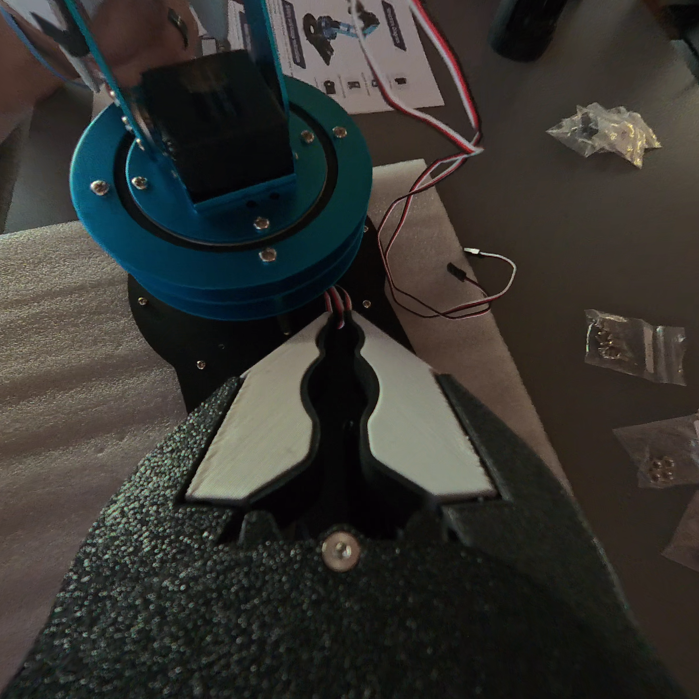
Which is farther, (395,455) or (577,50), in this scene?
(577,50)

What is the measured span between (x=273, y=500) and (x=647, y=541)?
0.719ft

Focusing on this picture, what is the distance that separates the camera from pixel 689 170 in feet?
0.869

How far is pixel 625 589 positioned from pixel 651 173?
300 mm

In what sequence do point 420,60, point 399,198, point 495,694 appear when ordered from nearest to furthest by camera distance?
point 495,694 < point 399,198 < point 420,60

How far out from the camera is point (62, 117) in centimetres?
24.7

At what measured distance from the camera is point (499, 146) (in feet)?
0.860

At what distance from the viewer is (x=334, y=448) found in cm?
17.0

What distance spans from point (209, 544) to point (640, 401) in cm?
24.9

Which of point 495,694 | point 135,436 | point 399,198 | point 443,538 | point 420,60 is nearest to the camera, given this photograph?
point 495,694

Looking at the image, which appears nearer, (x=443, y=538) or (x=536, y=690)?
(x=536, y=690)

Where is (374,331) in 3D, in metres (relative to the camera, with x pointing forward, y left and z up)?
(0.118, -0.009, 0.007)

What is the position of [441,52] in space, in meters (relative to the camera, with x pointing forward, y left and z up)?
(0.293, -0.084, 0.273)

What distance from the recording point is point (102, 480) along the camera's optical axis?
16.5cm

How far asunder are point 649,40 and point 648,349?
33.7cm

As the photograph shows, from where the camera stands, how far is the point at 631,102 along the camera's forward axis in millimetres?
287

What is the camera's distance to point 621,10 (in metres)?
0.331

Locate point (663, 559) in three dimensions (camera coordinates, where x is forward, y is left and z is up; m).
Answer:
(0.173, -0.166, -0.111)

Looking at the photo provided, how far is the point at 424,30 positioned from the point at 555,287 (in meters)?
0.283

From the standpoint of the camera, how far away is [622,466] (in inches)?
7.37

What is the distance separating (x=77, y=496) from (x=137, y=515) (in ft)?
0.489

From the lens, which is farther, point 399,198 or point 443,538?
point 399,198

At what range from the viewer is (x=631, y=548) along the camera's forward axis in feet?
0.571
